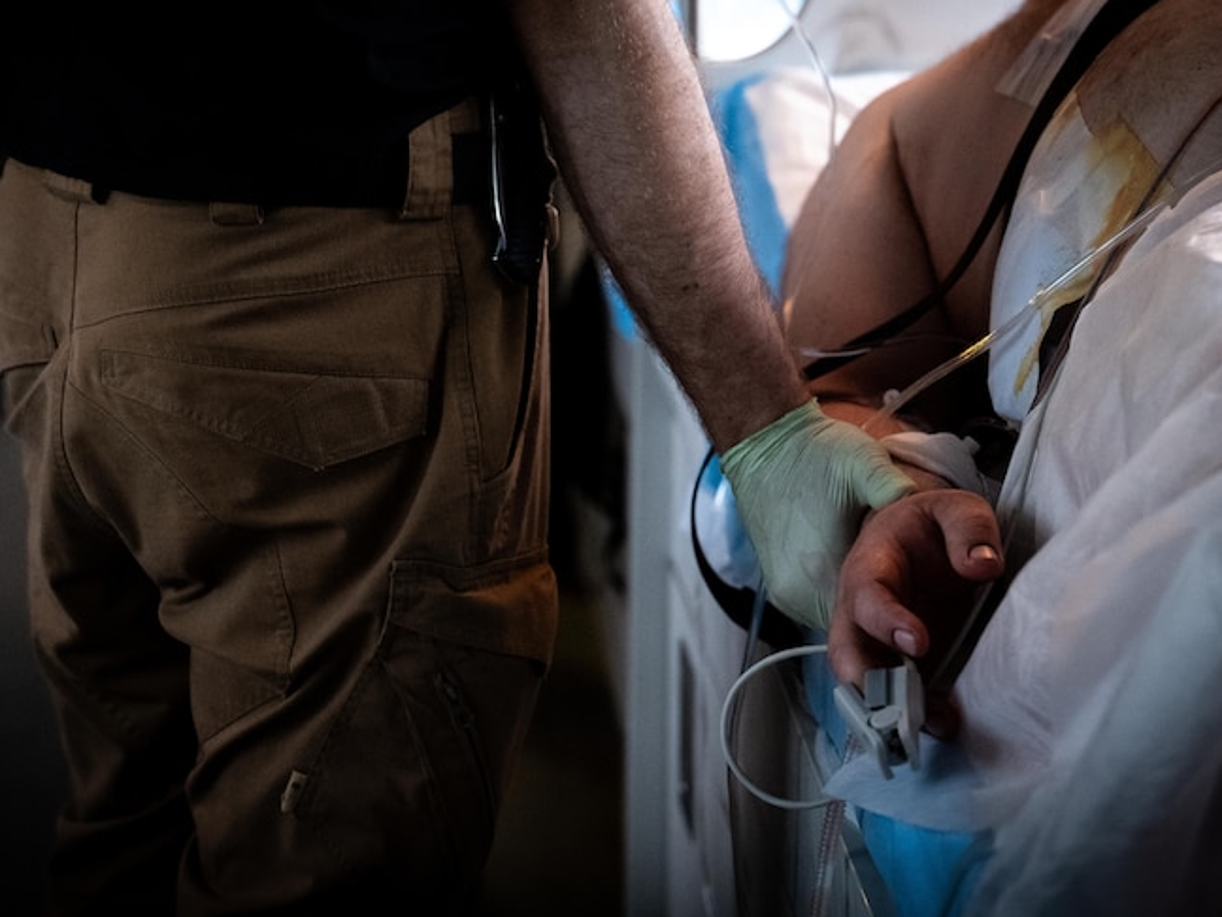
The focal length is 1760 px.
Prompt: longest dimension the belt loop located at [434, 161]
a: 19.8 in b: 6.0 in c: 3.3 in d: 10.9 in
Response: c: 3.3 in

Prompt: Looking at the belt loop located at [434, 161], how wide is it?
a: 0.4 in b: 1.2 in c: 0.7 in
Response: b: 1.2 in

Prompt: Estimate how far the green surgical glove located at [808, 502] lies from the black pouch on belt located at [519, 182] in the physical scene.
a: 17.3 in b: 11.2 in
Response: b: 11.2 in

Prompt: What does the black pouch on belt measure lengthwise?
a: 22.8 in b: 5.2 in c: 47.7 in d: 10.9 in
Response: b: 5.2 in

